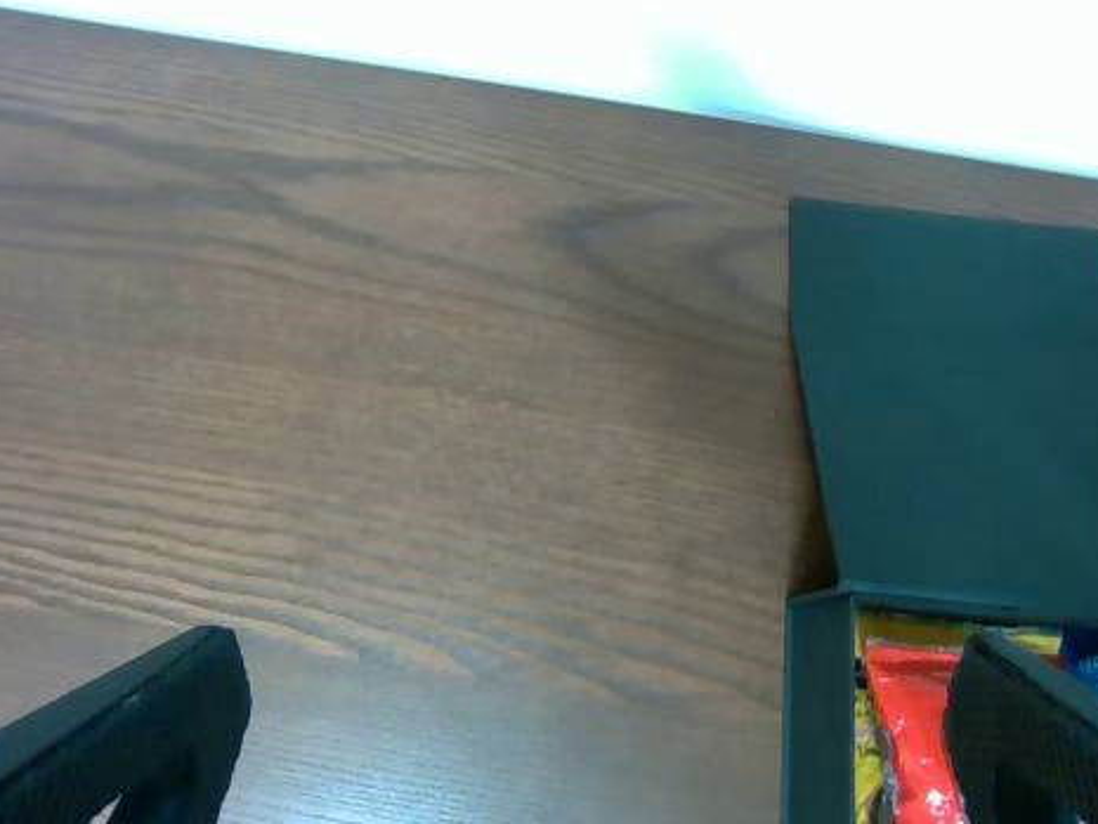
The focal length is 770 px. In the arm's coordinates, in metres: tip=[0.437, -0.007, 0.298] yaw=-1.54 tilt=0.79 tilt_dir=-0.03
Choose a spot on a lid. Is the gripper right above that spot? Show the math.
Lid: at (1018, 496)
Spot straight below the gripper: (547, 666)
Gap right in the picture ≈ 0.224 m
Gap up in the picture ≈ 0.079 m
Picture right, in the arm's axes = (cos(yaw), sin(yaw)) = (cos(-1.54), sin(-1.54)) = (0.031, -1.000)
Picture up, in the arm's axes = (-sin(yaw), cos(yaw)) = (1.000, 0.031)
Move = gap right × picture right + gap up × picture up = 0.224 × (0.031, -1.000) + 0.079 × (1.000, 0.031) = (0.086, -0.222) m
Target = tip + move = (0.437, -0.007) + (0.086, -0.222) = (0.523, -0.229) m
Length of the move = √(0.086² + (-0.222)²) = 0.238 m
Lined up (within 0.02 m)? 0.238 ≥ 0.02, so no
